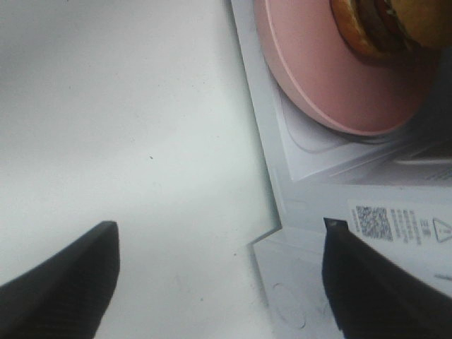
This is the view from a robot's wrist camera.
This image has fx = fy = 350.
Gripper-frame vertical error to the burger at (380, 28)?
Options: 2.6 inches down | 2.6 inches up

2.6 inches up

Before approaching the pink plate at (357, 95), how far must I move horizontally and vertically to be lined up?
Options: 4.3 inches to the right; 0.6 inches up | 4.3 inches to the left; 0.6 inches up

4.3 inches to the right; 0.6 inches up

how much further does the gripper need to advance to be level with the pink plate at (357, 95)
Options: 7.2 inches | 13.4 inches | 3.8 inches | 2.1 inches

7.2 inches

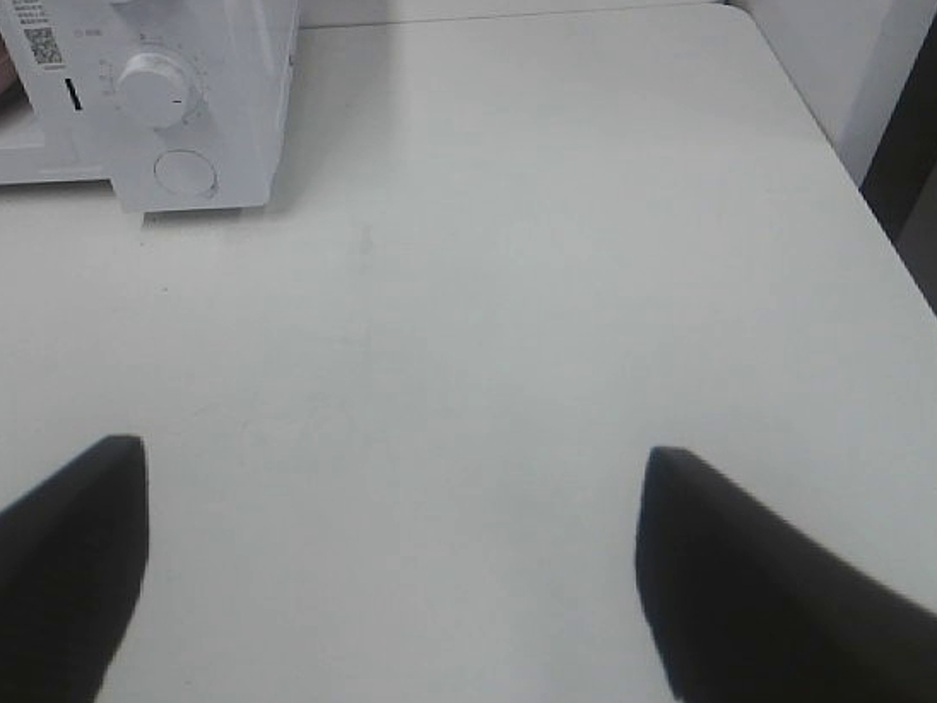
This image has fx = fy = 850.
Gripper-frame vertical error to the microwave at (123, 52)?
Options: 0.9 inches down | 0.9 inches up

0.9 inches up

how much further does the gripper need to advance to be level with the microwave at (123, 52)
Options: 14.0 inches | 9.3 inches

14.0 inches

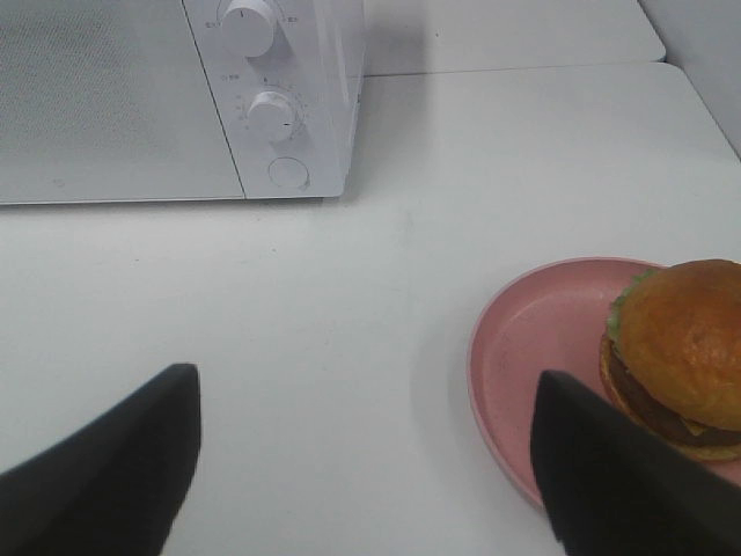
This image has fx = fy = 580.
Gripper-frame vertical error to the microwave at (134, 99)?
Options: 1.0 inches up | 1.0 inches down

1.0 inches up

how much further does the gripper need to advance to be level with the pink plate at (544, 323)
Options: 10.6 inches | 42.0 inches | 21.0 inches

10.6 inches

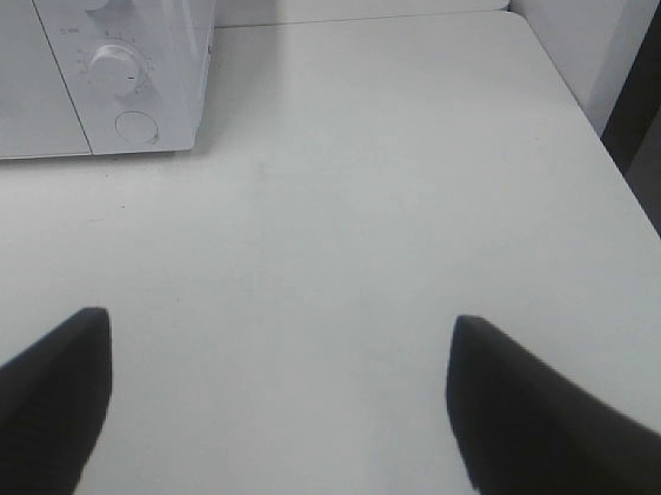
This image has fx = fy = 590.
Gripper-frame vertical error to the microwave at (55, 47)?

0.8 inches up

how much further does the gripper need to advance to be level with the microwave at (55, 47)
Options: 24.9 inches | 14.1 inches

14.1 inches

